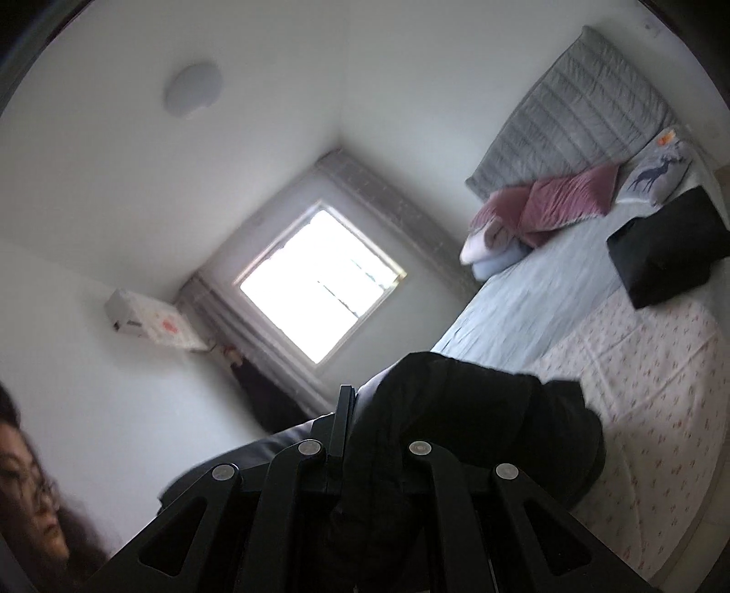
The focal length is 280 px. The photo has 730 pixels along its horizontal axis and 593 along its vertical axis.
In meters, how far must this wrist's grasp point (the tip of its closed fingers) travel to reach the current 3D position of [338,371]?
2.567

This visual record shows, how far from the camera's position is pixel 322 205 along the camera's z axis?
2891 millimetres

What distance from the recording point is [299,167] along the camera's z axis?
2.740 metres

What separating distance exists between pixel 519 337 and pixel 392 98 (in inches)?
85.38

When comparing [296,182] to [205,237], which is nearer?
[205,237]

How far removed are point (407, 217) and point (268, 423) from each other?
2.421 m

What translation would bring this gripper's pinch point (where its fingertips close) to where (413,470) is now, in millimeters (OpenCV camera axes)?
(14, 10, -53)

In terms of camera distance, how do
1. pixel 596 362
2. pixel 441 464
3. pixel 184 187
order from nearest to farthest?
pixel 441 464
pixel 596 362
pixel 184 187

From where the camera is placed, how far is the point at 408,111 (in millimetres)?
1849

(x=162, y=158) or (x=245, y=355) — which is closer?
(x=162, y=158)

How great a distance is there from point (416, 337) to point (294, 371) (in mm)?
1215

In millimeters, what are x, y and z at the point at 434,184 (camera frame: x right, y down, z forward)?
(652, -1266, 2397)

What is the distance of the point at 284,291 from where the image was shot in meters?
2.794

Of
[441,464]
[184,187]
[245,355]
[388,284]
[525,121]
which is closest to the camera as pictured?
[441,464]

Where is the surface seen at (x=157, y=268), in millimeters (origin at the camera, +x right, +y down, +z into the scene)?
(-1940, -462, 2048)

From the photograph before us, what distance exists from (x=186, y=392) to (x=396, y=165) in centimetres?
278.5

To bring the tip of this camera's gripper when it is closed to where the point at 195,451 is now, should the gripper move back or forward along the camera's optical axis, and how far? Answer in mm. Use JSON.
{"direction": "forward", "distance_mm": 1133}

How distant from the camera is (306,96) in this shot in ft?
6.146

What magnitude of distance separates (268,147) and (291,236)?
1017 millimetres

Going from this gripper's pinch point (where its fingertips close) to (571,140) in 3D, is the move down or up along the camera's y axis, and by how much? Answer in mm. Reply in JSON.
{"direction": "up", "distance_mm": 1031}

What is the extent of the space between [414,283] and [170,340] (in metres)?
2.354

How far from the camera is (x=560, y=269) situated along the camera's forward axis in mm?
947

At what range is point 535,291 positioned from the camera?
3.373ft

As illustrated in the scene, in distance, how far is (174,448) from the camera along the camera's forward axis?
1.147 metres

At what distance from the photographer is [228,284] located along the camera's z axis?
268.2 cm

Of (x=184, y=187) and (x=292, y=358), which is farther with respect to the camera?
(x=292, y=358)

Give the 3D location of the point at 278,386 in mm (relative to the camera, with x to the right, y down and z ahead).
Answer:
(-737, 581, 2250)
